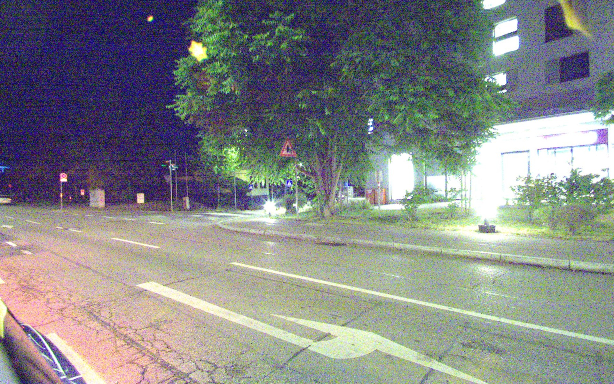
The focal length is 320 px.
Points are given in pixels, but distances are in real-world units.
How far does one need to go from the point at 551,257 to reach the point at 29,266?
397 inches

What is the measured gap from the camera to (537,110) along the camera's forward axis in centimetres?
1500

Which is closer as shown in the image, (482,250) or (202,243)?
(482,250)

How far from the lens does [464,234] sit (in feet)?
27.4

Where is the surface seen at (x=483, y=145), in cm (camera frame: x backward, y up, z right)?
(-1179, 165, 671)

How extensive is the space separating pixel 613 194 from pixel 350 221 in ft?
24.6

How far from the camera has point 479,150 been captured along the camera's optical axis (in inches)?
477

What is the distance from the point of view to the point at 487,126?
11.0 meters

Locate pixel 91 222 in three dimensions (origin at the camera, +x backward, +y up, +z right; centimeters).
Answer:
(-1632, -157, -1076)

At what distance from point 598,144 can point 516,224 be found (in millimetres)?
10467

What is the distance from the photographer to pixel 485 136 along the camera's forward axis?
11.1m

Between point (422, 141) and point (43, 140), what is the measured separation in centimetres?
5288

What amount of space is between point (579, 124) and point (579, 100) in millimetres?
1173

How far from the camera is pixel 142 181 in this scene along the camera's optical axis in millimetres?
30494

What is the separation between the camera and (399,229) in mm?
9515

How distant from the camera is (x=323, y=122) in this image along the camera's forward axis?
9.47 m

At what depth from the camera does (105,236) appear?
34.5 ft

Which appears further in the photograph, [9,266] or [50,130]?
[50,130]

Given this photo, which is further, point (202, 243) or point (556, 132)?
point (556, 132)

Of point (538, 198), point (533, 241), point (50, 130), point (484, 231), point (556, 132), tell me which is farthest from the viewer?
point (50, 130)

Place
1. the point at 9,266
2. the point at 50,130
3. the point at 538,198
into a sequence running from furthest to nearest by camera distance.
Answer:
the point at 50,130
the point at 538,198
the point at 9,266

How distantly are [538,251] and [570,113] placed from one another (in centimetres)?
1156

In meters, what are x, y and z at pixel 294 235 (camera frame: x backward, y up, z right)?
(-9.63, -1.30, -0.25)
